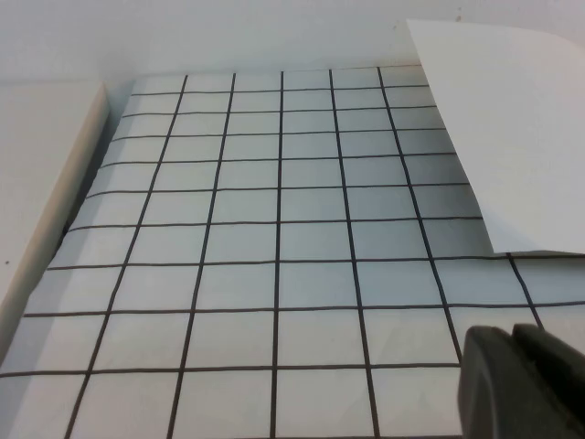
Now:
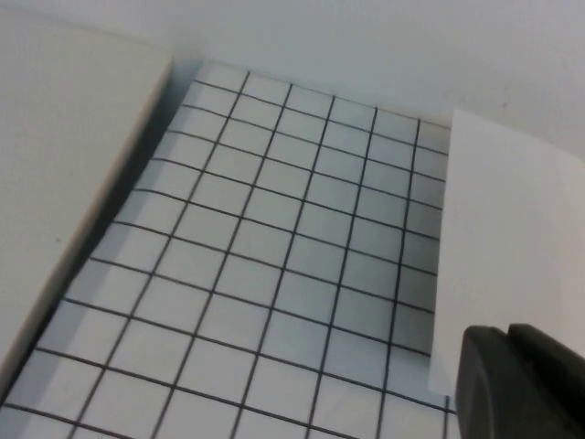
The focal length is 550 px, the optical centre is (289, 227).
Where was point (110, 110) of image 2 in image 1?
[44, 139]
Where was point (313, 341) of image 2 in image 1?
[339, 280]
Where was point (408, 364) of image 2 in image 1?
[462, 272]
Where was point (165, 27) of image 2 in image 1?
[85, 47]
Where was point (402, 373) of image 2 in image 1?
[459, 283]
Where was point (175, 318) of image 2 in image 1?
[165, 300]
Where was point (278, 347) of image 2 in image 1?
[299, 297]
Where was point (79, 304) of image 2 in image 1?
[43, 315]
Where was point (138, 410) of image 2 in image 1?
[142, 407]
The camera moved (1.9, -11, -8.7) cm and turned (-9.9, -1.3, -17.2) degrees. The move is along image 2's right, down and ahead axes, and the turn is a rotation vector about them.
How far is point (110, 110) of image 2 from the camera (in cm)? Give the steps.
In image 1: (44, 139)
Lens distortion: small
Without the rotation = (44, 139) rotated by (9.9, 1.3, 17.2) degrees = (99, -31)
Parallax in y = -31 - 110 = -141 px
Pixels from centre = -31 - 227 = -258 px
Depth = (focal length * move down - pixels from centre * move ahead) / parallax = (550 * (-11) - (-258) * (-8.7)) / (-141) = (-6050 - 2244.6) / (-141) = -8294.6 / (-141) = 58.8 cm
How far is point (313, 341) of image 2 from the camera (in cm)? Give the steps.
In image 1: (339, 280)
Lens distortion: small
Without the rotation = (339, 280) rotated by (9.9, 1.3, 17.2) degrees = (348, 200)
Parallax in y = 200 - 341 = -141 px
Pixels from centre = 200 - 227 = -27 px
Depth = (focal length * move down - pixels from centre * move ahead) / parallax = (550 * (-11) - (-27) * (-8.7)) / (-141) = (-6050 - 234.9) / (-141) = -6284.9 / (-141) = 44.6 cm
